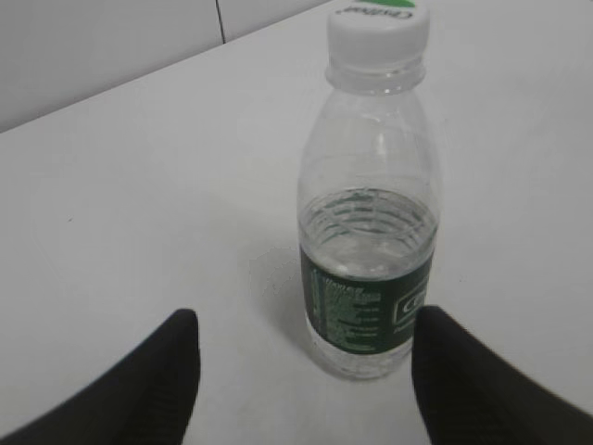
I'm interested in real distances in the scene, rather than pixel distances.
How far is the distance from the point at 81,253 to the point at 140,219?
0.140 ft

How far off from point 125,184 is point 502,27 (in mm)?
452

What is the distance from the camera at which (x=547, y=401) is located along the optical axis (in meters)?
0.076

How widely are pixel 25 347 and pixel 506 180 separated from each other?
31.7 centimetres

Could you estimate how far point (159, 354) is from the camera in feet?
0.306

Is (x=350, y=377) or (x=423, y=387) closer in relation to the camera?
(x=423, y=387)

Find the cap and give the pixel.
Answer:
(379,28)

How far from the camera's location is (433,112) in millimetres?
396

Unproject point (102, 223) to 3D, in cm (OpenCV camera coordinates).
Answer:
(-13.3, 1.1, 31.5)

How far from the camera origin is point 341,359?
225mm

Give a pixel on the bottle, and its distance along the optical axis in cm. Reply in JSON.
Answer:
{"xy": [371, 251], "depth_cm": 18.4}

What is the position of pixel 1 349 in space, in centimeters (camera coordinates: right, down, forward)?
(-15.7, 7.6, 24.4)

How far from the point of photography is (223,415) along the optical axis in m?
0.210

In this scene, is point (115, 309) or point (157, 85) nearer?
point (115, 309)

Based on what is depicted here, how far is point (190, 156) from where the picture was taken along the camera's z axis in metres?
0.369

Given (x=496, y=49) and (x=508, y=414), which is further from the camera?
(x=496, y=49)

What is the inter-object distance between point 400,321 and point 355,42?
0.415ft

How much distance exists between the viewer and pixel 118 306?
0.261 m

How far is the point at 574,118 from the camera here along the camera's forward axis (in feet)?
1.266
